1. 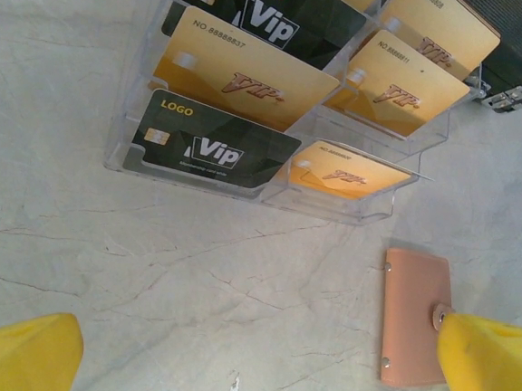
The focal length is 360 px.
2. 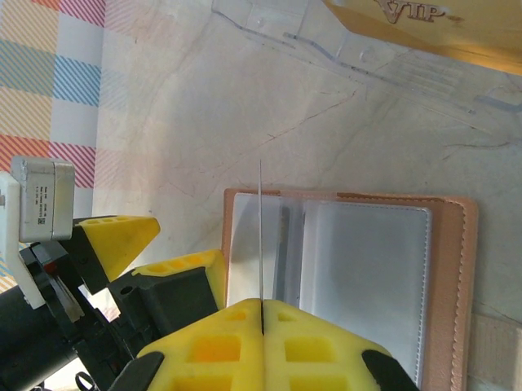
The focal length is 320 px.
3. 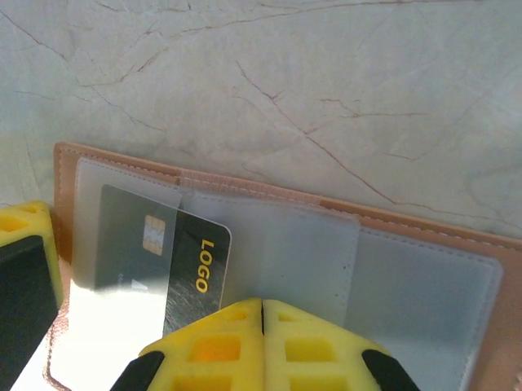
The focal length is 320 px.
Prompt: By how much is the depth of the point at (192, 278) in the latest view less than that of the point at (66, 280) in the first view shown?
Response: 6.3 centimetres.

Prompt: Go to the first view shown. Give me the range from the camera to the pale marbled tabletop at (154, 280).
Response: About 19.3 centimetres.

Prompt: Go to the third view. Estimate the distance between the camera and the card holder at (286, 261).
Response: About 9.6 centimetres.

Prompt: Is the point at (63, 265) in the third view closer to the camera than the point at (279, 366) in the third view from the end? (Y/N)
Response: Y.

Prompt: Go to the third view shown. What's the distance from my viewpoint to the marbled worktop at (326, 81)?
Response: About 8.8 centimetres.

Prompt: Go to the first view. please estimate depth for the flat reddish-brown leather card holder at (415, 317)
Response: About 28.4 centimetres.

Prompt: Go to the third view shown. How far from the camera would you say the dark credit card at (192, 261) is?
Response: About 10.6 centimetres.

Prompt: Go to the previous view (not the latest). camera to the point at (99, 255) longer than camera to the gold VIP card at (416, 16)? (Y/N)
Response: Y.

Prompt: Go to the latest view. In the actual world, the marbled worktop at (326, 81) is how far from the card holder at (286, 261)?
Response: About 5.3 centimetres.

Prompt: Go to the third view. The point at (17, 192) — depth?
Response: About 13.6 centimetres.

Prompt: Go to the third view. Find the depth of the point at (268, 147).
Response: About 9.6 centimetres.

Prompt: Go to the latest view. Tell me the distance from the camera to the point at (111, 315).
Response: About 12.4 centimetres.

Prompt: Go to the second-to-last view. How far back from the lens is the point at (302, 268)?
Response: About 17.8 centimetres.

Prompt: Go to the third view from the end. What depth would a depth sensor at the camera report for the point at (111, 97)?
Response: About 19.5 centimetres.

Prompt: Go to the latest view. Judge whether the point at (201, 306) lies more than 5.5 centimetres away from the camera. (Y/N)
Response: Y.

